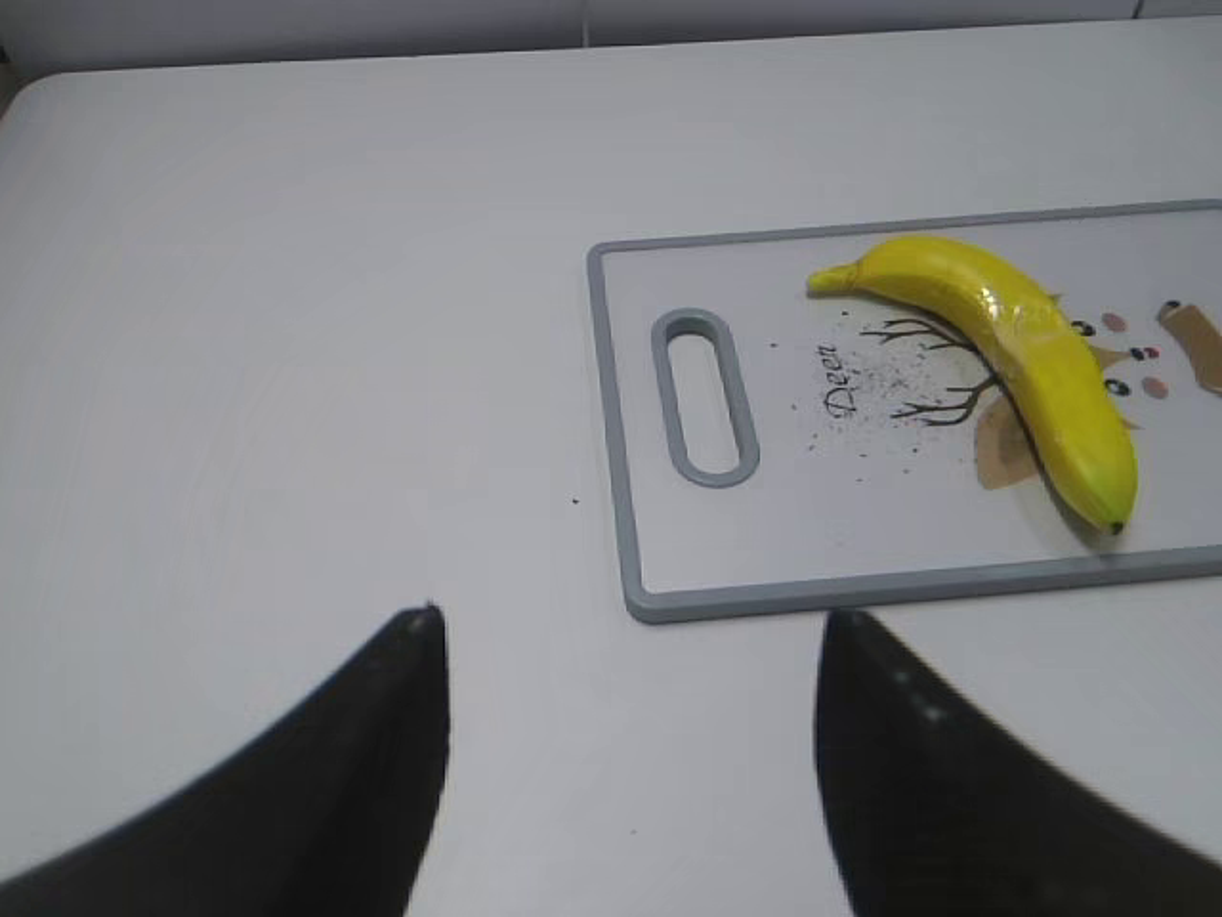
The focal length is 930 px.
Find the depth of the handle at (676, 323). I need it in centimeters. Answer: 47.7 centimeters
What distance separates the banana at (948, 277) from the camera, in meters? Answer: 0.453 meters
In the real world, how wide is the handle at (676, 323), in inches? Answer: 1.6 inches
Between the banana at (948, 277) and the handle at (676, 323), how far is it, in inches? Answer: 5.2 inches
